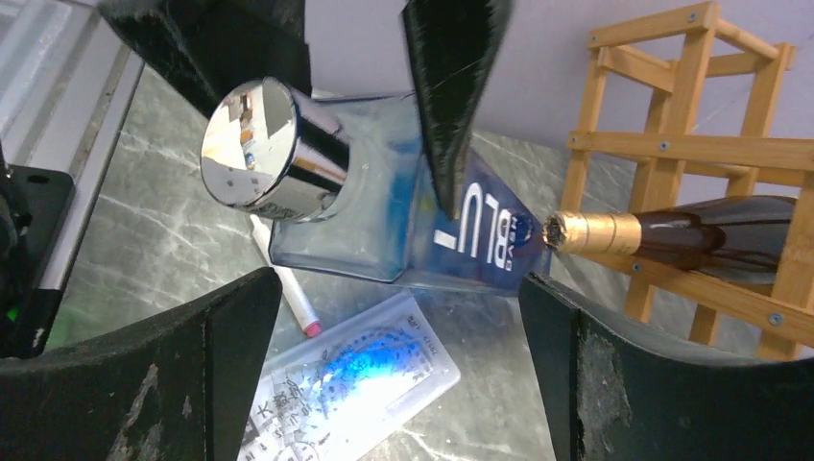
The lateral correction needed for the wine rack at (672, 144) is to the right.
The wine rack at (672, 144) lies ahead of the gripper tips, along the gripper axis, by 0.188 m.
